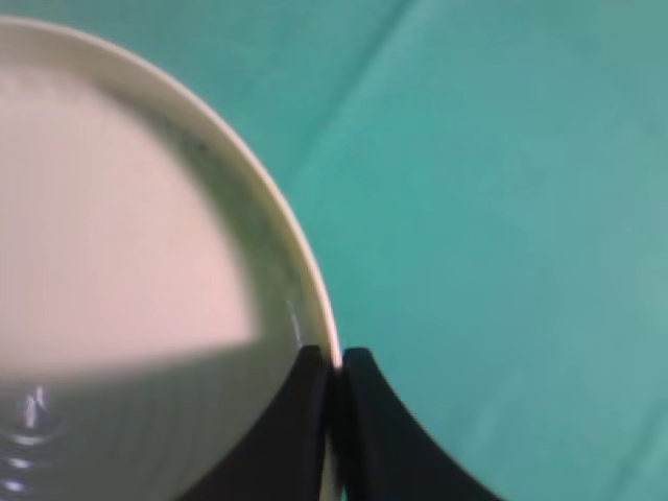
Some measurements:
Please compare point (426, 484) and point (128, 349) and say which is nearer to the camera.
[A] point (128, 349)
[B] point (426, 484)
B
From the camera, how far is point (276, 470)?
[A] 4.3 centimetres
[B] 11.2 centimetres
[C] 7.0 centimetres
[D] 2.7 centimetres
C
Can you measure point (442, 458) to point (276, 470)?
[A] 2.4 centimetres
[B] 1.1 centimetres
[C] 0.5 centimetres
A
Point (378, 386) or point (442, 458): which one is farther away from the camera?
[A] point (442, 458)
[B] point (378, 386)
B
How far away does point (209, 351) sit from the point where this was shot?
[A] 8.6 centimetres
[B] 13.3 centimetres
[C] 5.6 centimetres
B
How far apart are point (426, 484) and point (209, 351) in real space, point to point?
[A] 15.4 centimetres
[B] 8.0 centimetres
B
